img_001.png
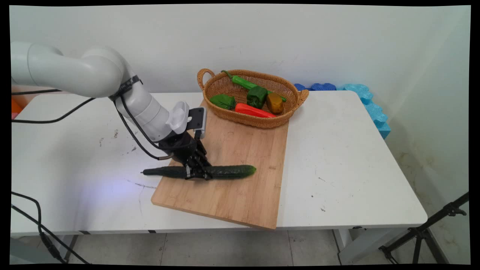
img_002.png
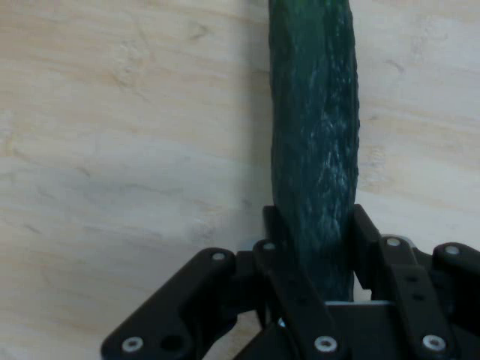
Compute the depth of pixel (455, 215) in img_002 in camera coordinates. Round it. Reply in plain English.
Its depth is about 9 inches.
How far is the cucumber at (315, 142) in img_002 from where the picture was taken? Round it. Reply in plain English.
Close to 7 inches.
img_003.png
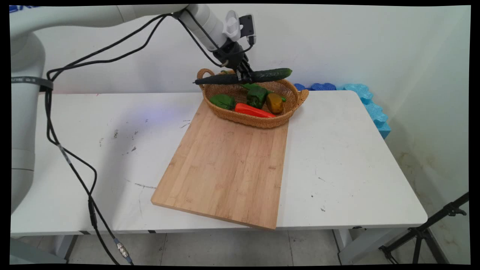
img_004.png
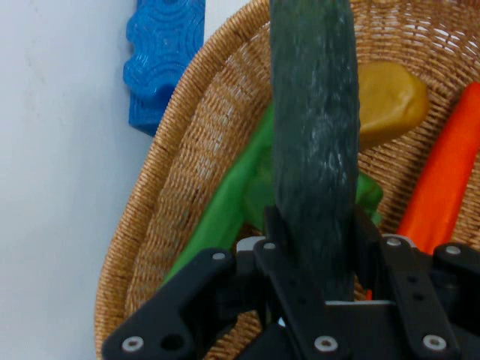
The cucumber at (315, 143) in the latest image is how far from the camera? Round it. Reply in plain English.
Estimated at 7 inches.
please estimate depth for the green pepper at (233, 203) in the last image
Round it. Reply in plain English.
That's 13 inches.
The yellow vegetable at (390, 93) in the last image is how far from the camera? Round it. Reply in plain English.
I'd say 11 inches.
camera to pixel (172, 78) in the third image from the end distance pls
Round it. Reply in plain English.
It's 9 inches away.
